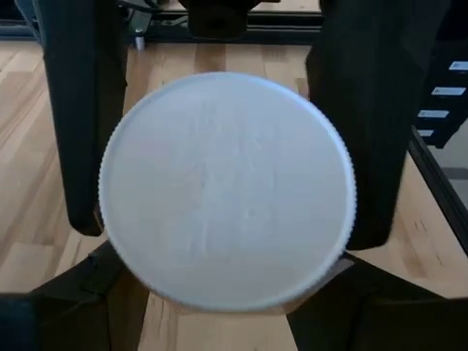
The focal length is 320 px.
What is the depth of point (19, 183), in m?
0.295
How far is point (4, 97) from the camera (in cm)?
38.8
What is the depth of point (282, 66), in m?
0.422
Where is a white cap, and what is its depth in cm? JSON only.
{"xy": [227, 190], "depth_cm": 5.9}
